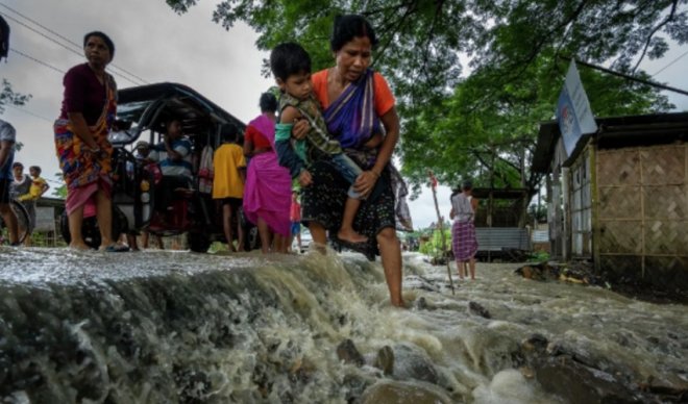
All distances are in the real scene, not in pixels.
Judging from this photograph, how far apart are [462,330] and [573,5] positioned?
21.6 ft

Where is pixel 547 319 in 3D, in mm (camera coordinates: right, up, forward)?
(1610, -926, 3523)

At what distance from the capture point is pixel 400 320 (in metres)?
2.78

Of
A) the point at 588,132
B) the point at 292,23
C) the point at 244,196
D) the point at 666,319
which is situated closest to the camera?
the point at 666,319

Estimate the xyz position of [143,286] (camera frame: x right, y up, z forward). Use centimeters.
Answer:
(-81, -34, 181)

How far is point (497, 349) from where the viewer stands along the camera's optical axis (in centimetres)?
246

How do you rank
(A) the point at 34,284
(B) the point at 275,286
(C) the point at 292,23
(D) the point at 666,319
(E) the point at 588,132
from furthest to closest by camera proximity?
(E) the point at 588,132, (C) the point at 292,23, (D) the point at 666,319, (B) the point at 275,286, (A) the point at 34,284

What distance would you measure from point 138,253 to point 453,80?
6.20m

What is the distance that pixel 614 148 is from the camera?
27.2ft

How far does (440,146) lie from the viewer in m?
10.3

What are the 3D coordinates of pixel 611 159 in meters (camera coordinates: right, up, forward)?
(4.64, 0.73, 7.75)

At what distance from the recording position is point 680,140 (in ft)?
25.5

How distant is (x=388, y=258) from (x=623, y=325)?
2.17 m

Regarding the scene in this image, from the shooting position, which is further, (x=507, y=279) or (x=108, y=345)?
(x=507, y=279)

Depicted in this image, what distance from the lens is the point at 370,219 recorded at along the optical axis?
9.32ft

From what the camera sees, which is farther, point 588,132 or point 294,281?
point 588,132

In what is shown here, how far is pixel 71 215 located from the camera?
145 inches

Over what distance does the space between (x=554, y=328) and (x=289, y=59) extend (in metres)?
2.56

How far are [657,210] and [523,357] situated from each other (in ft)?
21.9

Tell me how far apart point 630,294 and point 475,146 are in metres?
14.9

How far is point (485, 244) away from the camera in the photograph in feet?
51.8

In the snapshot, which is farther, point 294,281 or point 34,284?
point 294,281

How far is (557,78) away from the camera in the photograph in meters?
9.25
